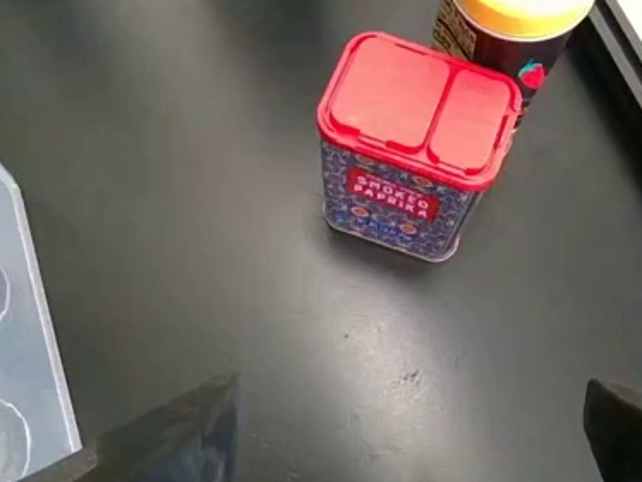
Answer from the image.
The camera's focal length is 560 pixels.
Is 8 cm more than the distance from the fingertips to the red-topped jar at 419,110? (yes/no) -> No
